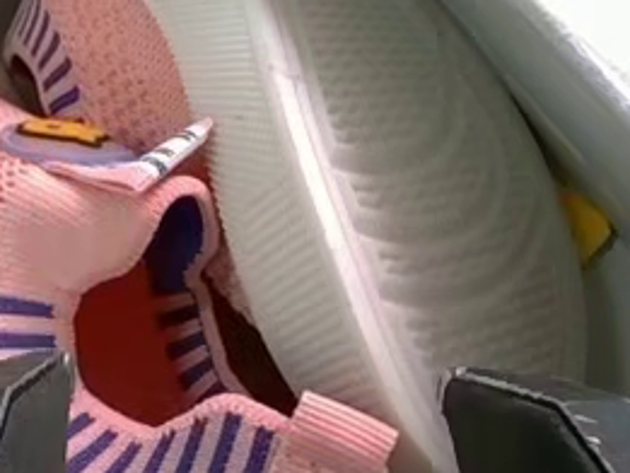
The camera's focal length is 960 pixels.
Prompt: Pick the nearer of the spot at (95, 440) and the shoe at (153, 288).
Response: spot at (95, 440)

Prompt: Pick the nearer of the spot at (479, 300) and the spot at (339, 416).
Response: spot at (339, 416)

Prompt: Pick the nearer of the spot at (353, 141) and the spot at (394, 3).
Response: spot at (353, 141)

Prompt: Work out how far the spot at (479, 300) is from the shoe at (153, 288). Measure in millimetres.
Response: 51

Prompt: what depth is the spot at (522, 326) at
Measure in millimetres.
Response: 152

Prompt: Tell me if the spot at (479, 215) is beyond 63 mm from the camera.
Response: yes

